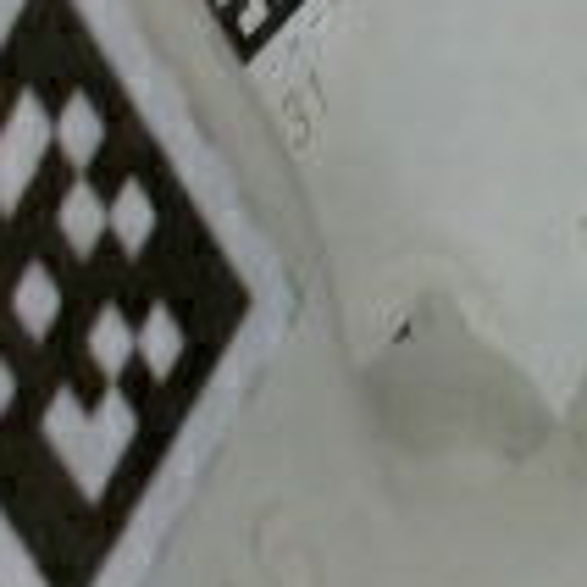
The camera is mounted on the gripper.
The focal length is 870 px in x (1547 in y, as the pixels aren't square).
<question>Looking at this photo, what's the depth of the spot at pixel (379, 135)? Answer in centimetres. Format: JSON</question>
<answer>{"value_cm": 17.0}</answer>
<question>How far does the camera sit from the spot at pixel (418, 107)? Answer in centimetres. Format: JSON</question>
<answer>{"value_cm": 17.2}</answer>
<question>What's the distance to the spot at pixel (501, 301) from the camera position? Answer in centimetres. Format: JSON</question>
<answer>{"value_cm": 17.1}</answer>
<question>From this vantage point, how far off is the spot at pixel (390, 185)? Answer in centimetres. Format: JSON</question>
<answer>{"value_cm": 16.9}</answer>
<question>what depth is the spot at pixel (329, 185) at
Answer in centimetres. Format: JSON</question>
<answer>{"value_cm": 16.7}</answer>
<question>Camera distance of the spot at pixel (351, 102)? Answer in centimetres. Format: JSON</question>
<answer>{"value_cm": 17.0}</answer>
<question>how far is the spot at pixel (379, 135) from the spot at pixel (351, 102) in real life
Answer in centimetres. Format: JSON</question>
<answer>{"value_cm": 0.6}</answer>
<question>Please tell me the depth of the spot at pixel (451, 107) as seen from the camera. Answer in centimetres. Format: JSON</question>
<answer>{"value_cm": 17.1}</answer>
